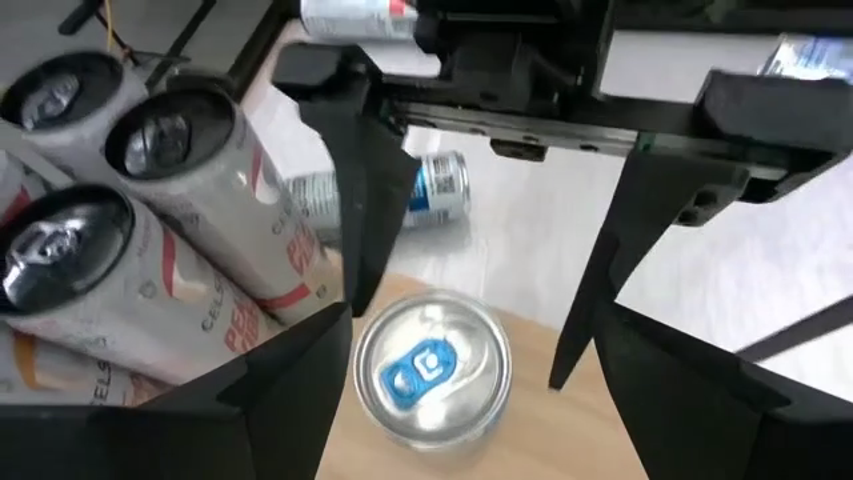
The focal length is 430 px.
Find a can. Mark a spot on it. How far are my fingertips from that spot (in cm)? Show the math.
Where the fingertips would meet: pixel (470, 318), depth ≈ 11.0 cm
Can: pixel (113, 292), depth ≈ 14.6 cm
Forward = object depth - fingertip depth = 14.6 - 11.0 = 3.6 cm
Right of the fingertips ≈ -11.8 cm
Down from the fingertips ≈ -0.2 cm
Total distance = √(forward² + right² + down²) = √(3.6² + (-11.8)² + (-0.2)²) = 12.3 cm
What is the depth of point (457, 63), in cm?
14.0
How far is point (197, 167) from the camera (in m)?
0.17
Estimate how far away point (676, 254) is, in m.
0.34
